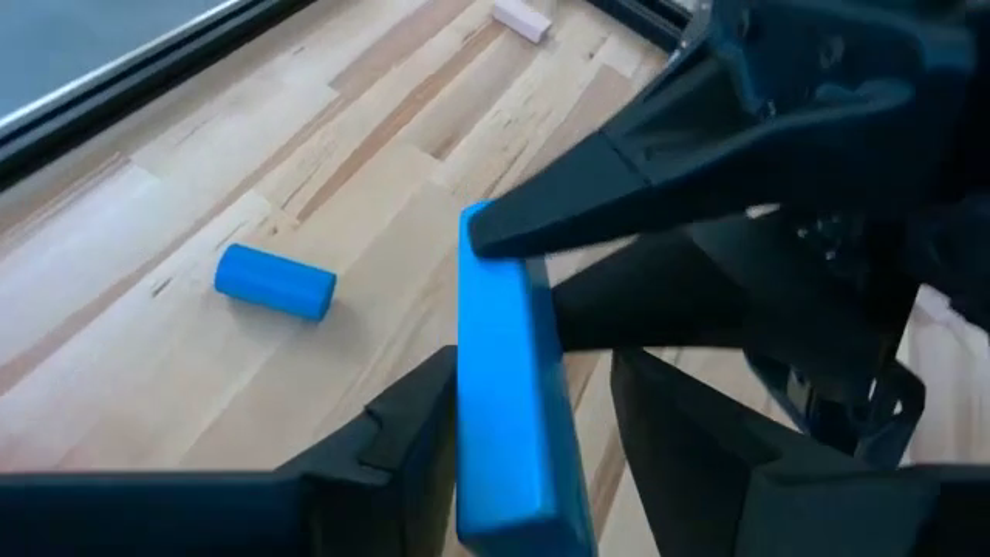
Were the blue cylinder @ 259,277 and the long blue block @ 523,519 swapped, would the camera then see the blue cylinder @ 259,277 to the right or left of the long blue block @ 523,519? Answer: Right.
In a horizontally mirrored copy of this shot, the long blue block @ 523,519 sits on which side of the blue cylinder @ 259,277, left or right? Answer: Left.
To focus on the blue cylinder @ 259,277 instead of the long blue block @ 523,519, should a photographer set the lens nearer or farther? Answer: Farther.
